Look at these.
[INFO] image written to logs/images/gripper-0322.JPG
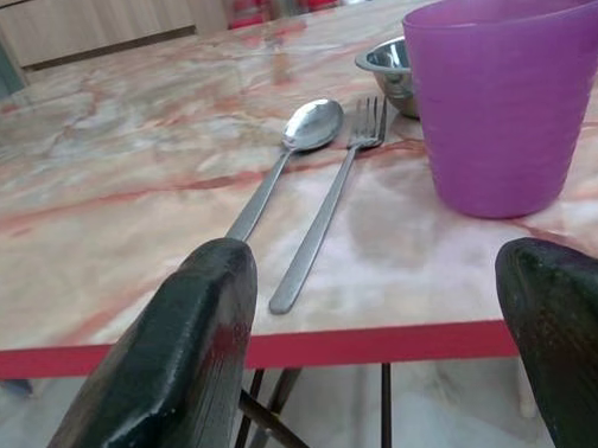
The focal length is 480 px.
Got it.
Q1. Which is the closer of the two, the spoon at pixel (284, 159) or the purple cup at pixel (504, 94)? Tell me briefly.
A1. That would be the purple cup.

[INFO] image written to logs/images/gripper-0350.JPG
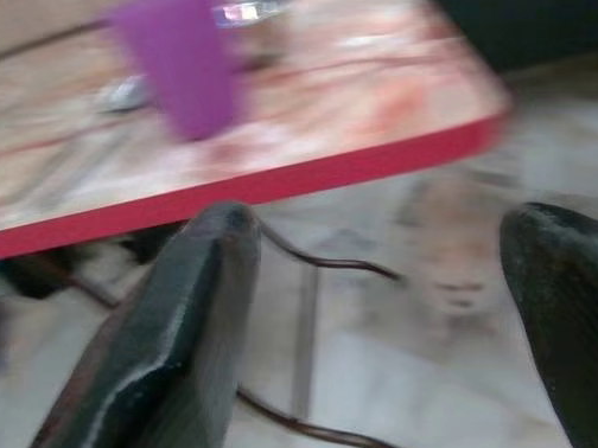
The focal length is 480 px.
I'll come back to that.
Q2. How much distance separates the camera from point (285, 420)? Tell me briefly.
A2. It's about 76.6 centimetres away.

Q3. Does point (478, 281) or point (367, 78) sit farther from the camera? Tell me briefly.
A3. Looks like point (478, 281).

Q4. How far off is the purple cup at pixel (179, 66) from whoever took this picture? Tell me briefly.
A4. The purple cup at pixel (179, 66) sits about 26.9 centimetres away.

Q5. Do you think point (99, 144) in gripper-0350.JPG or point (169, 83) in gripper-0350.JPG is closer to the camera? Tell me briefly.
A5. Going with point (169, 83) in gripper-0350.JPG.

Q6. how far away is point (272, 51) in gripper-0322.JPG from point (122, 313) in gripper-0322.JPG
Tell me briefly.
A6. Best guess: 52.8 centimetres.

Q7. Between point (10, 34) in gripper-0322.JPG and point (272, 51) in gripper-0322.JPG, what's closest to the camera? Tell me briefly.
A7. Point (272, 51) in gripper-0322.JPG, it seems.

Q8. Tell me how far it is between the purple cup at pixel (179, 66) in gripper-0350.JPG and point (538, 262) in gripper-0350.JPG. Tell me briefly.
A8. 23.7 centimetres or so.

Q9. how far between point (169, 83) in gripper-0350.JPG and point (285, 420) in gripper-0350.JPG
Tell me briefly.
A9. Somewhere around 63.6 centimetres.

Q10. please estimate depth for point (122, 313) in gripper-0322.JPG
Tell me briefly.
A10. Somewhere near 20.5 centimetres.

